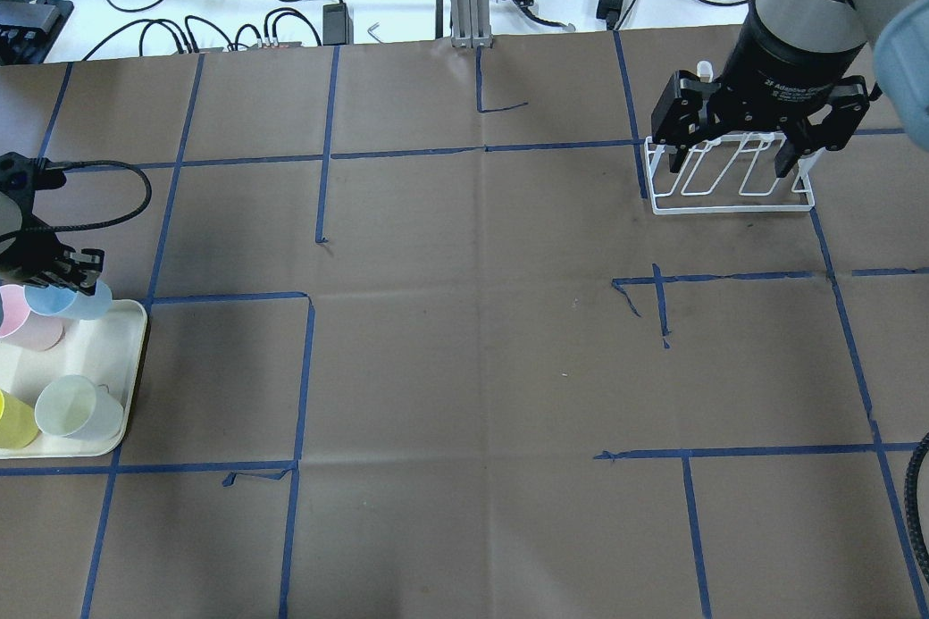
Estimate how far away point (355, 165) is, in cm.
98.3
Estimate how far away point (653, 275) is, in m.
0.876
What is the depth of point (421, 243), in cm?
91.9
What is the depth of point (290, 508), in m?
0.774
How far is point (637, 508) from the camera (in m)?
0.752
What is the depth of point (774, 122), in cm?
47.2
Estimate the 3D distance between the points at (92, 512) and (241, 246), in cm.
40.2
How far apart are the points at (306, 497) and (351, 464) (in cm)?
6.6
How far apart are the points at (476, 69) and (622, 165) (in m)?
0.302
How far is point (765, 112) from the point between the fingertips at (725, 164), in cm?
12.3
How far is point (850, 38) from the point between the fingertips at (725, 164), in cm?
18.8
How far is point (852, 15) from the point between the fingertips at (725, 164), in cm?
20.7
